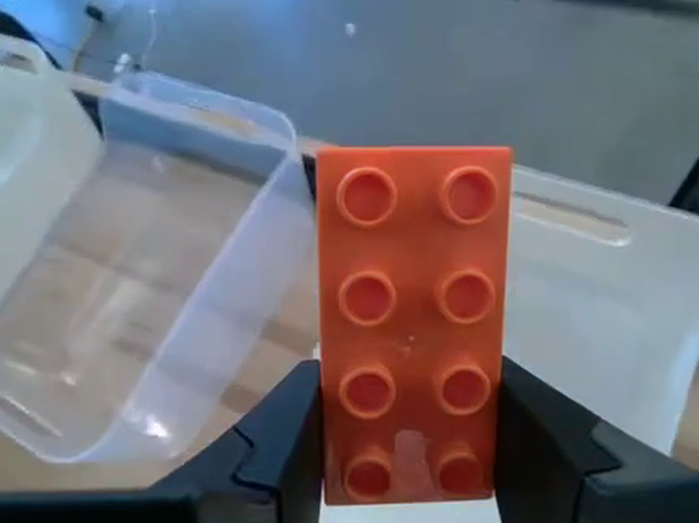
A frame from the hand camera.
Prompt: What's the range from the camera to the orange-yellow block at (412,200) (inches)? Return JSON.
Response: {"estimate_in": 3.3}

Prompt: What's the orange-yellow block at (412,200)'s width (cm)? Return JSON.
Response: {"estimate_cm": 3.0}

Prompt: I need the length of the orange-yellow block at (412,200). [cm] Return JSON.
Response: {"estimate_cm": 6.0}

